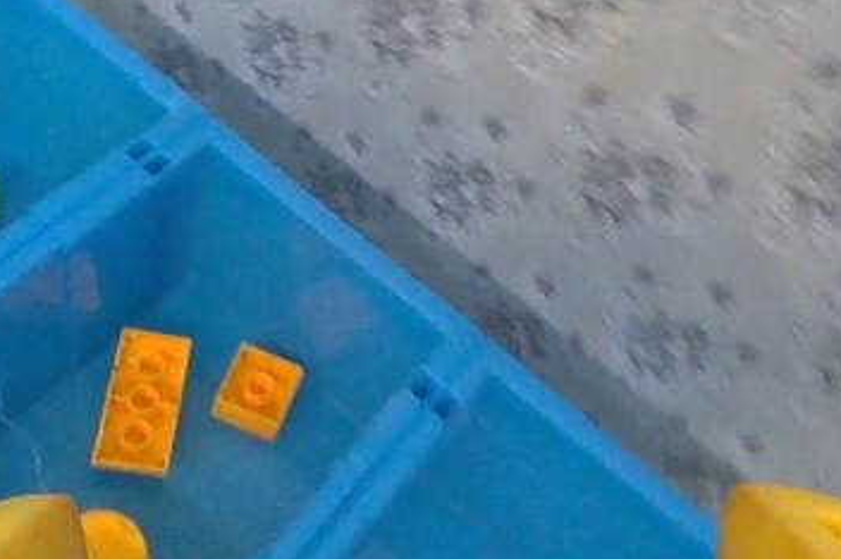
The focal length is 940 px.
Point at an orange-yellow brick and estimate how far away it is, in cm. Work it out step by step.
Pixel: (134, 443)
Opposite edges: (128, 471), (157, 335)
Size in the image = sqrt((157 - 128)^2 + (471 - 335)^2) = 139 px
Physical size: about 6.3 cm
Depth = focal length * physical size / size in the image = 940 * 6.3 / 139 = 42.6 cm
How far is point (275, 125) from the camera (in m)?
0.49
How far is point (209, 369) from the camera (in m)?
0.46
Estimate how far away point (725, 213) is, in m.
0.36
